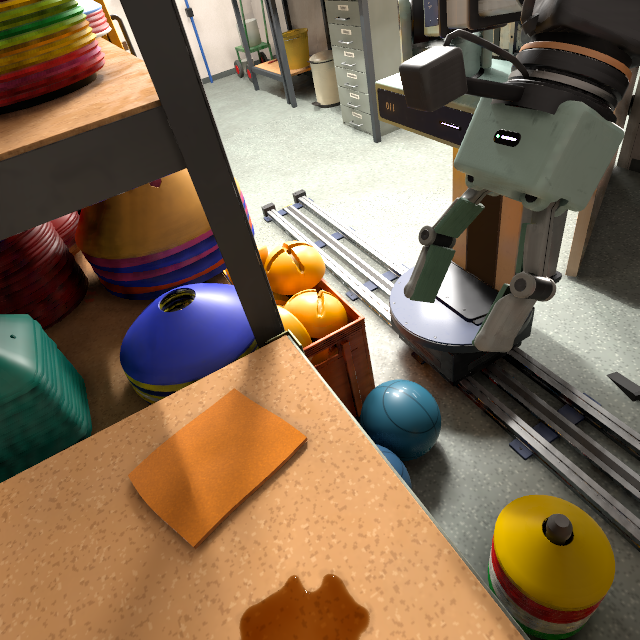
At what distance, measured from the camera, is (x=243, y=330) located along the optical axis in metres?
0.555

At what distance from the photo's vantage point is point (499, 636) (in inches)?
10.48

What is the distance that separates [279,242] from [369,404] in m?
1.310

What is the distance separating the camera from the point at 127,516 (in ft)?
1.212

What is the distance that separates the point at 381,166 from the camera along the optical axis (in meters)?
2.767

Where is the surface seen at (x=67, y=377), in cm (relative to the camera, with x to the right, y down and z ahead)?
(-31.3, 7.1, 56.1)

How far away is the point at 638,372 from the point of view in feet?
4.525

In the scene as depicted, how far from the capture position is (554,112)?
0.241 m

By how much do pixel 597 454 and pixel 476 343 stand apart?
1.153m

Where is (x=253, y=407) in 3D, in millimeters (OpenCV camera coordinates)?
(-62, 82, 422)

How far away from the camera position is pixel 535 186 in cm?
24.8

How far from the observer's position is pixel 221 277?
2.450 ft

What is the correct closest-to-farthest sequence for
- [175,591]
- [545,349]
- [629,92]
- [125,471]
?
[175,591]
[125,471]
[545,349]
[629,92]

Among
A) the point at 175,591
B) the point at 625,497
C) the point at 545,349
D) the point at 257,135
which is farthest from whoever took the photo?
the point at 257,135

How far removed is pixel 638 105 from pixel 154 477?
255.1cm

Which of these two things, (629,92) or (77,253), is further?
(629,92)

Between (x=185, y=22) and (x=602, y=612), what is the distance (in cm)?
582.1

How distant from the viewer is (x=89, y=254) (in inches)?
27.92

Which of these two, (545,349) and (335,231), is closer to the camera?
(545,349)

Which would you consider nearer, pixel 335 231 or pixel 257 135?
pixel 335 231

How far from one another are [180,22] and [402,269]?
1.650 metres

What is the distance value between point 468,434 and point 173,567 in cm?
115.1

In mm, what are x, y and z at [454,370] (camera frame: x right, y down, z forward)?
(401, 151, 1347)
